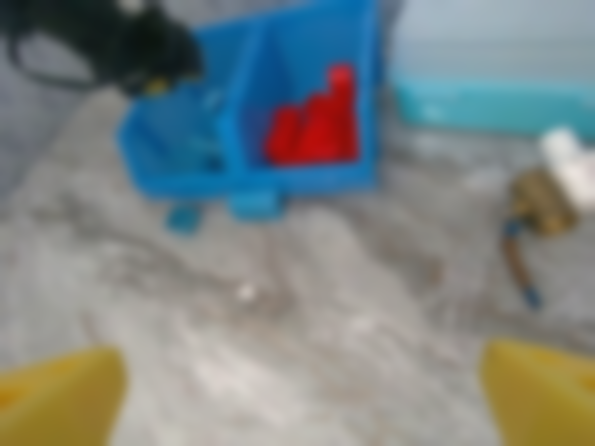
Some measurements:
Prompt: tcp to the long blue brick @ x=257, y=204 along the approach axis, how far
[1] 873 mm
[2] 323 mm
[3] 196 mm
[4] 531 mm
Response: [2] 323 mm

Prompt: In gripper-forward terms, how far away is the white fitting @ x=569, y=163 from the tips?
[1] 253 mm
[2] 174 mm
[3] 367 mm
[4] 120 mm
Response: [1] 253 mm

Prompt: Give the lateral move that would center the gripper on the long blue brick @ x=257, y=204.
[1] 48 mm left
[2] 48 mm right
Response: [1] 48 mm left

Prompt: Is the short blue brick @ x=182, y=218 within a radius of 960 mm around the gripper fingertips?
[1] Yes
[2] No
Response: [1] Yes

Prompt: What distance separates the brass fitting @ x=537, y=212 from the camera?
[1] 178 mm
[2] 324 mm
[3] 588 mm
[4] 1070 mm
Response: [2] 324 mm

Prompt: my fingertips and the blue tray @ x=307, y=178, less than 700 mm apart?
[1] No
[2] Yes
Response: [2] Yes

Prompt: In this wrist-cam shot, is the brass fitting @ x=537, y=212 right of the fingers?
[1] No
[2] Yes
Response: [2] Yes

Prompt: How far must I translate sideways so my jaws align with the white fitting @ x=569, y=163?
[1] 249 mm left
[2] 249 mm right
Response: [2] 249 mm right

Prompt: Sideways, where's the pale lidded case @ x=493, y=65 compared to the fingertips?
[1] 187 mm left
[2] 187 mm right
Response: [2] 187 mm right

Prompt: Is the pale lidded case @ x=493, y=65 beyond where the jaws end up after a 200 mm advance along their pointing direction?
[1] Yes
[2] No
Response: [1] Yes

